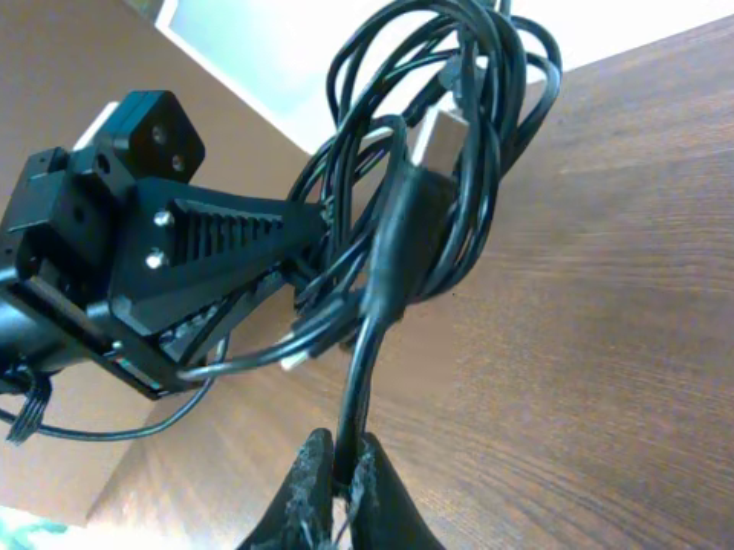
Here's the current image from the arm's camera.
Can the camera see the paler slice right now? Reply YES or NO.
NO
Find a plug and give the pixel. Not visible? Then just say "not visible".
[439, 145]
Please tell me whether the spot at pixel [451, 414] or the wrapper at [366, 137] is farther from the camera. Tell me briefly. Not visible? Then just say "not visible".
not visible
